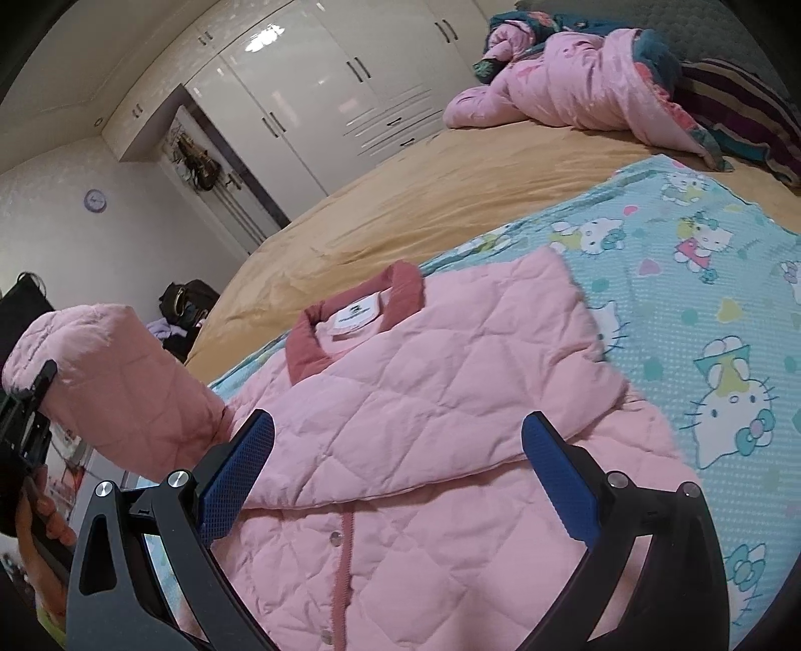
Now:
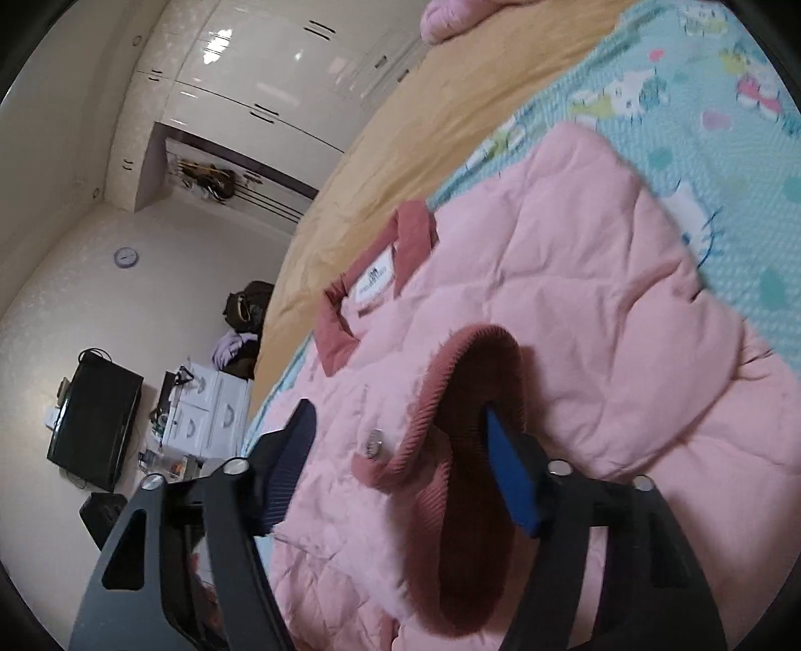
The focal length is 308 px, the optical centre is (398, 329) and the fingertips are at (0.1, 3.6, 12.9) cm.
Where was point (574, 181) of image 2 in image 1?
[542, 287]
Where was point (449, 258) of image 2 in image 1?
[447, 312]
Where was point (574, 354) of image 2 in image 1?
[522, 382]
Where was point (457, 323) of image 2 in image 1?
[443, 353]
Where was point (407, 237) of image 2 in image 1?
[400, 289]
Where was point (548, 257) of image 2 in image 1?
[516, 327]
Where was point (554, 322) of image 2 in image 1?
[513, 363]
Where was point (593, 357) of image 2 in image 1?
[532, 385]
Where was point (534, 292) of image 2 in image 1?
[503, 344]
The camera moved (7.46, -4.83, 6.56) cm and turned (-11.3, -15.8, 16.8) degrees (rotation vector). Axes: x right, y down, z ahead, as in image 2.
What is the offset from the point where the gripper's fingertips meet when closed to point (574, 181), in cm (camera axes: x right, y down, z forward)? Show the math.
Same point in image 1: (542, 287)
Lens distortion: too large to triangulate
Estimated depth: about 13.3 cm
Right of the camera: about 9.6 cm
Down from the camera: about -8.0 cm
From the fingertips = (right, down, depth) - fingertips = (9.6, -8.0, 13.3) - (0.1, 3.6, 12.9) = (9.5, -11.6, 0.4) cm
Between the fingers? no
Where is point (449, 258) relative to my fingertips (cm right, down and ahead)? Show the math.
Same point in image 1: (447, 312)
Lens distortion: small
Corrected for the turn = (447, 312) rotated by (11.3, 15.8, -16.8) degrees = (525, 217)
Parallax in x = 525 - 449 = 76 px
Pixels from centre = 525 - 398 = 127 px
Depth = (focal length * move right - pixels from centre * move ahead) / parallax = (308 * 7.46 - 127 * 6.56) / 76 = (2297.68 - 833.12) / 76 = 1464.56 / 76 = 19.3 cm
Right of the camera: about 3.3 cm
Down from the camera: about -4.6 cm
From the fingertips = (right, down, depth) - fingertips = (3.3, -4.6, 19.3) - (0.1, 3.6, 12.9) = (3.2, -8.2, 6.4) cm
Between the fingers? no
